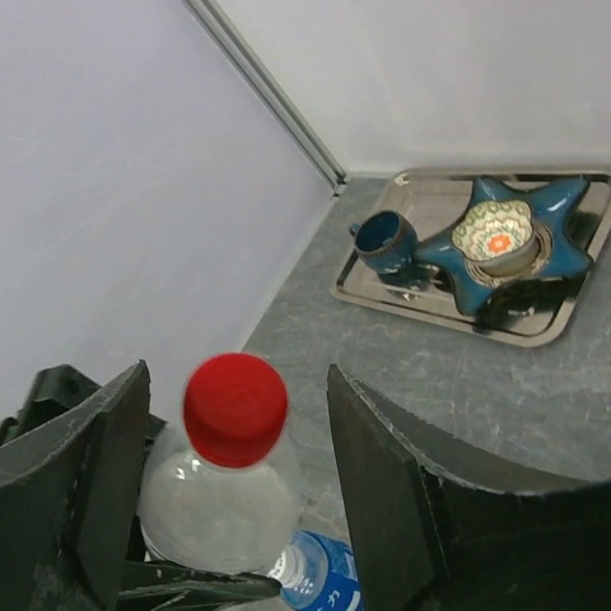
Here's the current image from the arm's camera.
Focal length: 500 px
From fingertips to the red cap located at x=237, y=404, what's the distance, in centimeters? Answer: Looks like 0.8 centimeters.
